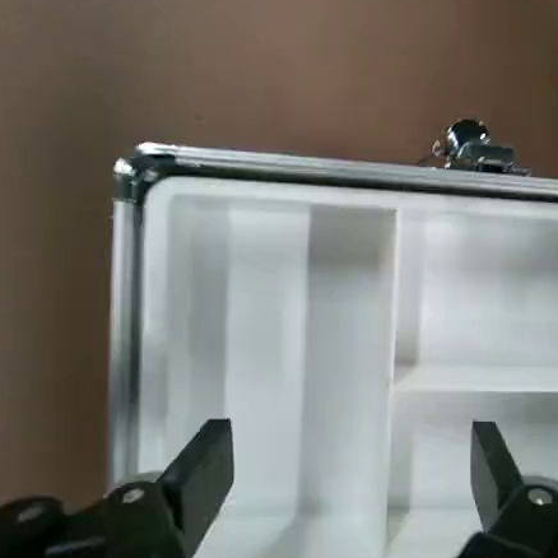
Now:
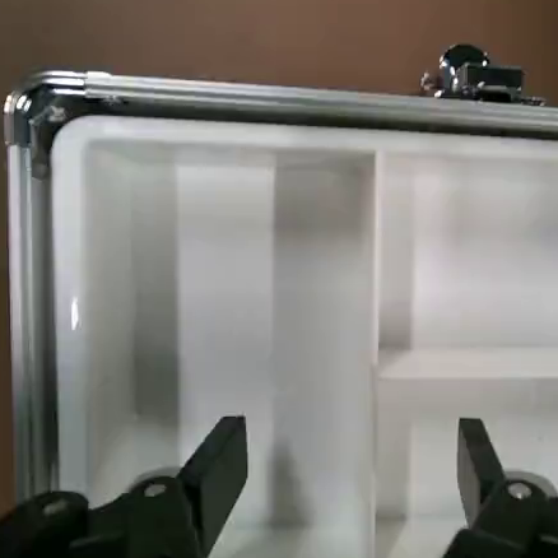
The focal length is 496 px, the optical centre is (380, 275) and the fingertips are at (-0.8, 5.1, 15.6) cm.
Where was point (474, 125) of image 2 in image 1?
[474, 190]
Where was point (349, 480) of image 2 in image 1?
[363, 476]
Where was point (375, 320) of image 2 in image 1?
[392, 341]
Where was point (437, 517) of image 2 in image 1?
[438, 509]
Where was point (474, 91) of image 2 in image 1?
[475, 163]
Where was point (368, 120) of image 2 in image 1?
[390, 184]
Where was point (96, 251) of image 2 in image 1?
[173, 282]
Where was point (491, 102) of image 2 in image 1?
[488, 173]
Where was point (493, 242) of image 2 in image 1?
[487, 276]
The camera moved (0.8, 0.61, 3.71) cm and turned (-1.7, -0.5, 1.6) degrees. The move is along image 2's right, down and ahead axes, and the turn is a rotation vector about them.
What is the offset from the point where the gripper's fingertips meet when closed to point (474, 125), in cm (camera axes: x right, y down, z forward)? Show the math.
Same point in image 1: (474, 190)
Lens distortion: small
With the camera's turn undone = (474, 190) rotated by (1.7, 0.5, -1.6) degrees = (476, 172)
Disparity in y = 172 − 125 = 47 px
Pixels from centre = 172 − 275 = -103 px
Depth = (focal length × move down − pixels from centre × move ahead) / disparity = (496 × 0.61 − (-103) × 3.71) / 47 = (302.56 − (-382.13)) / 47 = 684.69 / 47 = 14.6 cm
Right of the camera = (x − centre x) × depth / focal length = (474 − 380) × 14.6 / 496 = 2.8 cm
Down from the camera = (y − centre y) × depth / focal length = (125 − 275) × 14.6 / 496 = -4.4 cm
Offset = (right, down, depth) − fingertips = (2.8, -4.4, 14.6) − (-0.8, 5.1, 15.6) = (3.6, -9.5, -1.0) cm
Between the fingers? no
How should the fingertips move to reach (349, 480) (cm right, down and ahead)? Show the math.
Same point in image 1: (363, 476)
Lens distortion: small
With the camera's turn undone = (363, 476) rotated by (1.7, 0.5, -1.6) degrees = (373, 459)
Disparity in x = 373 − 349 = 24 px
Pixels from centre = 373 − 380 = -7 px
Depth = (focal length × move right − pixels from centre × move ahead) / disparity = (496 × 0.8 − (-7) × 3.71) / 24 = (396.8 − (-25.97)) / 24 = 422.77 / 24 = 17.6 cm
Right of the camera = (x − centre x) × depth / focal length = (349 − 380) × 17.6 / 496 = -1.1 cm
Down from the camera = (y − centre y) × depth / focal length = (480 − 275) × 17.6 / 496 = 7.3 cm
Offset = (right, down, depth) − fingertips = (-1.1, 7.3, 17.6) − (-0.8, 5.1, 15.6) = (-0.3, 2.2, 2.0) cm
Between the fingers? no
